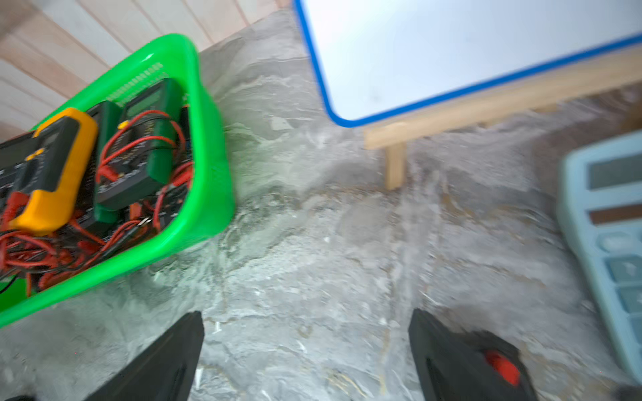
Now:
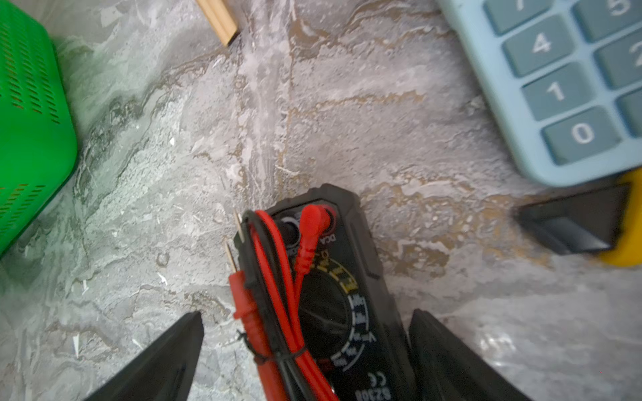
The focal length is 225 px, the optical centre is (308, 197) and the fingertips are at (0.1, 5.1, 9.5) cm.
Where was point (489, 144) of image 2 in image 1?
[598, 338]
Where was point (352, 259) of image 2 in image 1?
out of view
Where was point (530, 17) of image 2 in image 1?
[636, 280]
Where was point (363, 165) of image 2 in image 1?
[496, 318]
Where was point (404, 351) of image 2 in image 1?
out of view
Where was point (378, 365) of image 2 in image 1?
out of view
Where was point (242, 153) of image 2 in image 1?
[392, 272]
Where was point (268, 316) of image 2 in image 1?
out of view
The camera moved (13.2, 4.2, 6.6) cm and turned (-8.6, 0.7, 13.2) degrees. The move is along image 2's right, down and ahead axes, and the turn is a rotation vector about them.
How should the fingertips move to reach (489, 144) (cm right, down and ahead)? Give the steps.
In image 1: (598, 338)
Lens distortion: small
Without the rotation = (598, 338) rotated by (8.6, -0.7, -13.2) degrees = (594, 231)
Disparity in x = 594 - 489 = 105 px
Pixels from centre = 594 - 308 = 286 px
Depth = (focal length · move right - pixels from centre · move ahead) / disparity = (225 · 13.2 - 286 · 6.6) / 105 = (2970 - 1887.6) / 105 = 1082.4 / 105 = 10.3 cm
Right of the camera ≈ 8.4 cm
Down from the camera ≈ -2.3 cm
Offset = (right, down, depth) - fingertips = (8.4, -2.3, 10.3) - (0.1, 5.1, 9.5) = (8.3, -7.4, 0.8) cm
Between the fingers? no
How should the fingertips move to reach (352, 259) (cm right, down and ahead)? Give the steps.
In image 1: out of view, so can't triangulate
Depth by eye ≈ 9.0 cm
Right of the camera ≈ 1.8 cm
Down from the camera ≈ 2.3 cm
Offset = (right, down, depth) - fingertips = (1.8, 2.3, 9.0) - (0.1, 5.1, 9.5) = (1.7, -2.8, -0.5) cm
Between the fingers? no
